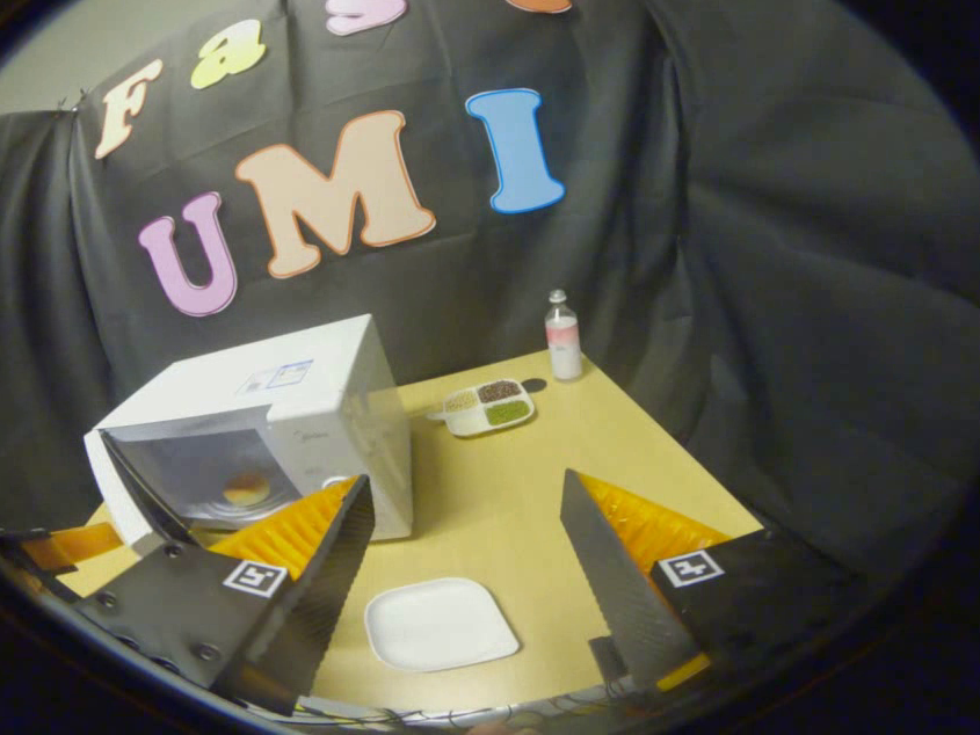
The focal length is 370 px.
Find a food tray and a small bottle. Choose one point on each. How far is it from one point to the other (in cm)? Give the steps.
Food tray: at (492, 406), depth ≈ 65.8 cm
Small bottle: at (565, 344), depth ≈ 66.0 cm
Difference in the image plane ≈ 18.4 cm
Depth difference = 66.0 − 65.8 = 0.2 cm
Distance = √(difference in the image plane² + depth difference²) = √(18.4² + 0.2²) = 18.4 cm
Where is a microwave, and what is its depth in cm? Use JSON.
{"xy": [270, 417], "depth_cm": 31.0}
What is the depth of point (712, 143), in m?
0.572
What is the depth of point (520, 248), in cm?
77.0
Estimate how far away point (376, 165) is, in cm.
67.3
